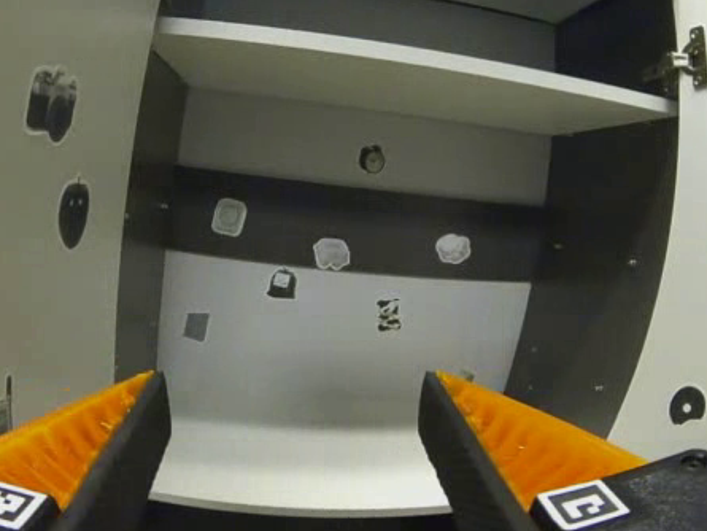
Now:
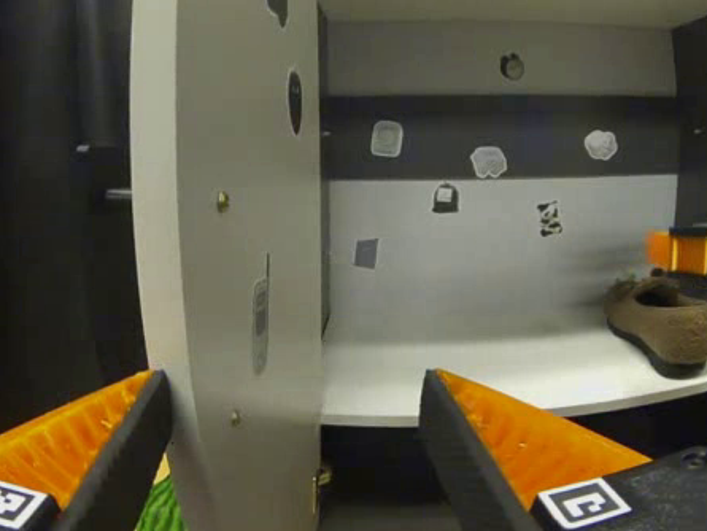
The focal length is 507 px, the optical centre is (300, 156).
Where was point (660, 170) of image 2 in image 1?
[512, 280]
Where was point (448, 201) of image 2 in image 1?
[285, 286]
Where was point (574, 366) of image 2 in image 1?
[404, 464]
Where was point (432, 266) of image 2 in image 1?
[262, 349]
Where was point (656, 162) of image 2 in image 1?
[509, 272]
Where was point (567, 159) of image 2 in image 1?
[416, 259]
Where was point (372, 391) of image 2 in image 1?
[180, 472]
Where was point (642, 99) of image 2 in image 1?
[506, 206]
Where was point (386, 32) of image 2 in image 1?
[246, 106]
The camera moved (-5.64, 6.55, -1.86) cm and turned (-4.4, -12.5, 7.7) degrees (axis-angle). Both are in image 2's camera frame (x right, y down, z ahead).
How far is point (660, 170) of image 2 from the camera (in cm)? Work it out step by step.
In image 1: (512, 280)
Lens distortion: too large to triangulate
Estimated depth ~ 56.6 cm
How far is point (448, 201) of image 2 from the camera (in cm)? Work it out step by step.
In image 1: (285, 286)
Lens distortion: too large to triangulate
Estimated depth ~ 63.4 cm
